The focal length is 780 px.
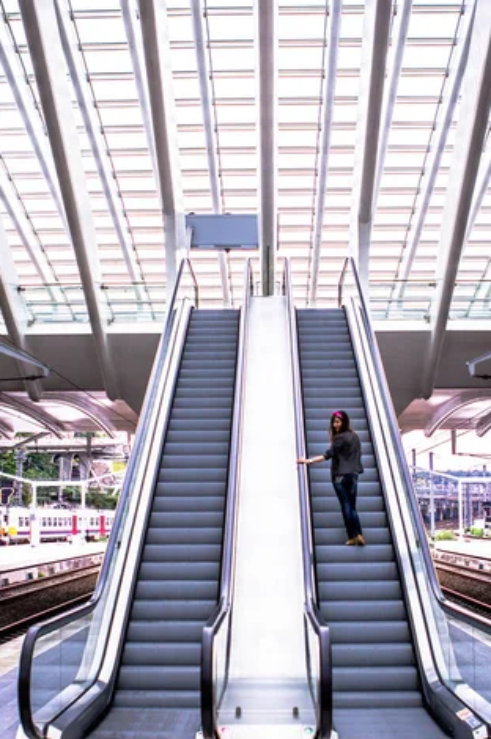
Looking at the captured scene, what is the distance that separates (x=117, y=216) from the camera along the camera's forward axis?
74.0 feet

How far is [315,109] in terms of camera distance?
19.7 meters

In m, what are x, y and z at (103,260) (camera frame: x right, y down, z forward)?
(-4.58, -3.51, 25.19)

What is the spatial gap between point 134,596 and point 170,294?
8102 millimetres

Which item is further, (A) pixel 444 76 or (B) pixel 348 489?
(A) pixel 444 76

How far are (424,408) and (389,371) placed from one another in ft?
21.0

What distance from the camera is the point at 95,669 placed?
21.3 ft

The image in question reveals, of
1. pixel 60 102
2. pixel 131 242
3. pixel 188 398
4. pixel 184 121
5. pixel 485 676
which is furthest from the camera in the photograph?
pixel 131 242

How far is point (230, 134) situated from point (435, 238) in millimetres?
7219

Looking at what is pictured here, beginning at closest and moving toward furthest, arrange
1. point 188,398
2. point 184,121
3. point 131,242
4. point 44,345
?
point 188,398 < point 44,345 < point 184,121 < point 131,242

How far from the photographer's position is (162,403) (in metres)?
10.8

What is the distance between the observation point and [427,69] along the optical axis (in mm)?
17916

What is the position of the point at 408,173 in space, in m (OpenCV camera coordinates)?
(4.36, -5.23, 21.02)

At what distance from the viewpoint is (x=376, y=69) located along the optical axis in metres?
14.3

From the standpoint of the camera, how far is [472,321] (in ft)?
54.6

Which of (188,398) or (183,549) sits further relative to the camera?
(188,398)

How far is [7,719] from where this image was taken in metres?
6.33

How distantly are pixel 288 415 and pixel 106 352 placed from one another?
7267 millimetres

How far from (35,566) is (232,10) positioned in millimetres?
19192

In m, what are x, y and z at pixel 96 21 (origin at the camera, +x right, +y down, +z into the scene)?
(-3.20, -7.49, 17.05)

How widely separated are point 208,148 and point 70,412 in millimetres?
9798

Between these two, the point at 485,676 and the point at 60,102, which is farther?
the point at 60,102

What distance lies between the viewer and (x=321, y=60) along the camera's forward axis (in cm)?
1829
